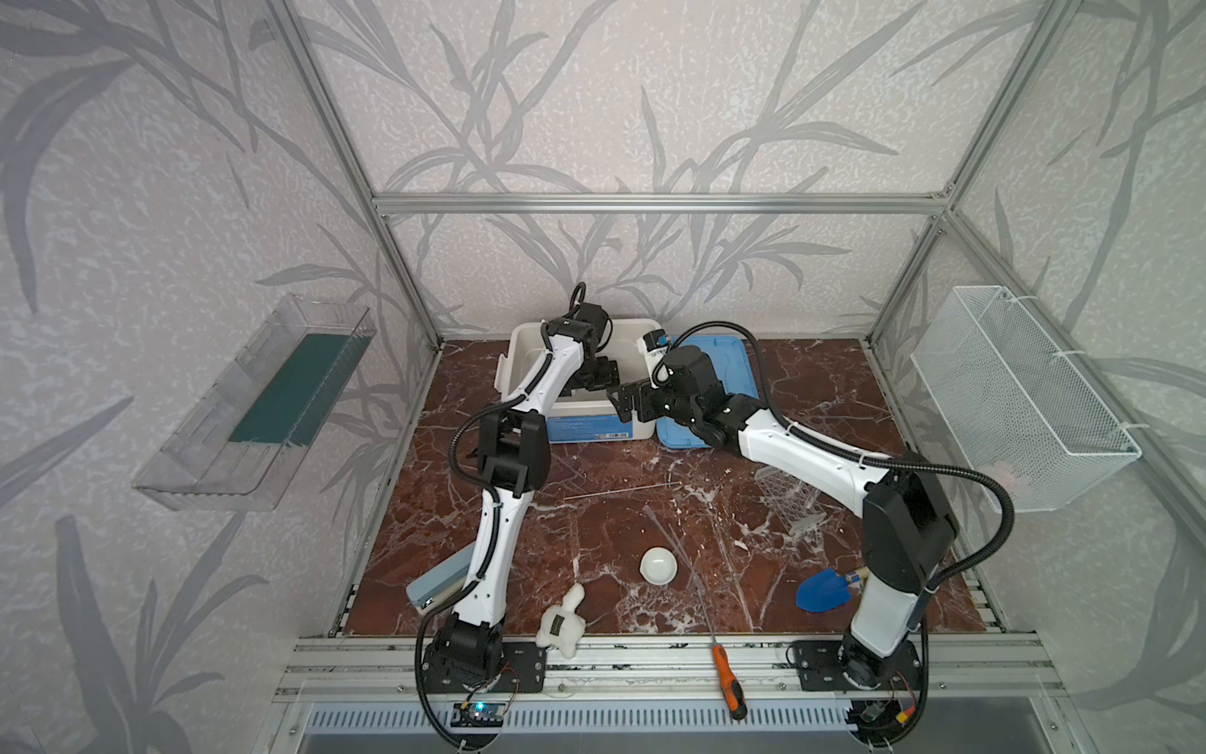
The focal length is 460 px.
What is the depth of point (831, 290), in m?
1.179
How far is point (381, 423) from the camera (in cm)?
103.9
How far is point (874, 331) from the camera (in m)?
1.252
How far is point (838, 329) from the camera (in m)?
1.282
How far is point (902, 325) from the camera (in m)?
1.175
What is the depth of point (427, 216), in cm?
100.8
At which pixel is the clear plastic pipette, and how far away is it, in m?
(647, 509), 0.931 m
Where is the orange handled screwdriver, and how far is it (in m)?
(735, 699), 0.702 m
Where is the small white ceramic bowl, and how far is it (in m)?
(658, 567), 0.847 m
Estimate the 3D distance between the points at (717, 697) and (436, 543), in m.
0.567
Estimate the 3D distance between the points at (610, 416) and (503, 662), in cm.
46.0
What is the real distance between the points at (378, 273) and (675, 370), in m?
0.760
